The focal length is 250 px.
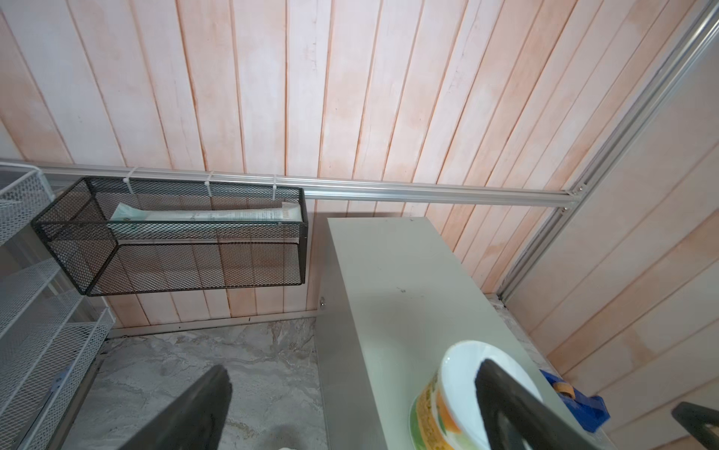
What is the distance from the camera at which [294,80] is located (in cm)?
42.0

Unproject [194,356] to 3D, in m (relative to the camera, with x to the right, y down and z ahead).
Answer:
(-0.362, 0.267, 0.579)

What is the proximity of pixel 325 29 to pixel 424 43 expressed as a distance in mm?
172

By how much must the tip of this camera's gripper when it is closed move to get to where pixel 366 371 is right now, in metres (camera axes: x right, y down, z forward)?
(0.016, 0.087, 0.173)

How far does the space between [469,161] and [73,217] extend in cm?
71.5

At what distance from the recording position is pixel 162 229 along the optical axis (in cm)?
36.0

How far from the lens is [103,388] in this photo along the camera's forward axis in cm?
50.6

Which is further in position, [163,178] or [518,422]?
[163,178]

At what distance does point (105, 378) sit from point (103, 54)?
0.565 metres

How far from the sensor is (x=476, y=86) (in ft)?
1.627

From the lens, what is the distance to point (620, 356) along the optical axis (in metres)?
0.628

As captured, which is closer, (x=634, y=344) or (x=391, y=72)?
(x=391, y=72)

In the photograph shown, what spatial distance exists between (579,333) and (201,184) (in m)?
1.003

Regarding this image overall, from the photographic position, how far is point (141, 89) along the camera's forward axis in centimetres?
37.5

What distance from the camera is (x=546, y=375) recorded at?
61.8 centimetres

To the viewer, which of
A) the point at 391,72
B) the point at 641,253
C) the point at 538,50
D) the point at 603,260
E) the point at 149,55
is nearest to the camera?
the point at 149,55

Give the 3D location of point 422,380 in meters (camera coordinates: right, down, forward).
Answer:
(0.075, 0.148, 0.269)

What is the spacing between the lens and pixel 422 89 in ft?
1.564

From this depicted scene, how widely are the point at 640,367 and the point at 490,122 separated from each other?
64.8 cm

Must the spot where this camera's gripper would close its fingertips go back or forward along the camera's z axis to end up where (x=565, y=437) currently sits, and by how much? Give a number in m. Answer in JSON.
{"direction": "back", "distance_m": 0.034}

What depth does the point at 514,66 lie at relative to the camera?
48.9 centimetres

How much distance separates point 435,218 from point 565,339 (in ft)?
1.760

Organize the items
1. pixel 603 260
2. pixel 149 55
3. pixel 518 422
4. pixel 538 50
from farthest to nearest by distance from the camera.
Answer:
pixel 603 260
pixel 538 50
pixel 149 55
pixel 518 422

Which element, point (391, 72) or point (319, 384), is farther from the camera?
point (319, 384)

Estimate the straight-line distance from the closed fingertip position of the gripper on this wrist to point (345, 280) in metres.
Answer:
0.259

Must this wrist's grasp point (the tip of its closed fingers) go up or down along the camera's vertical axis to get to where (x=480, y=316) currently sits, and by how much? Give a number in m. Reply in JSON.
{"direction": "down", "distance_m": 0.057}

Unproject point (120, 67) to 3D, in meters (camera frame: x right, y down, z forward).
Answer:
(-0.328, -0.218, 0.356)
